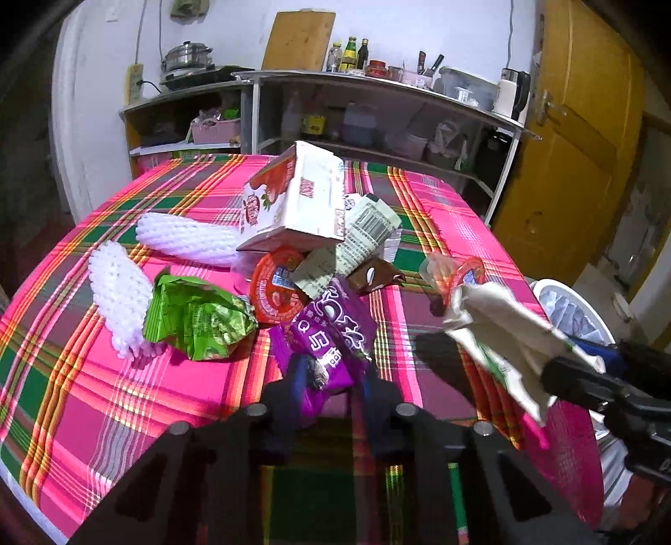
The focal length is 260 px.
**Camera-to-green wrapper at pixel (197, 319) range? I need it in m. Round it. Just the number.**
0.13

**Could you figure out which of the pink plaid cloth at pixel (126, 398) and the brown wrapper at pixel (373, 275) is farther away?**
brown wrapper

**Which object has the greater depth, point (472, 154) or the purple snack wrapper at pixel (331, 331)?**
point (472, 154)

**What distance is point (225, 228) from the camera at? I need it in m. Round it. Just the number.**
0.18

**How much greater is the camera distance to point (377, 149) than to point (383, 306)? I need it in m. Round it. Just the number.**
0.88

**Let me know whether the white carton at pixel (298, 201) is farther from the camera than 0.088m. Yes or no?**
yes

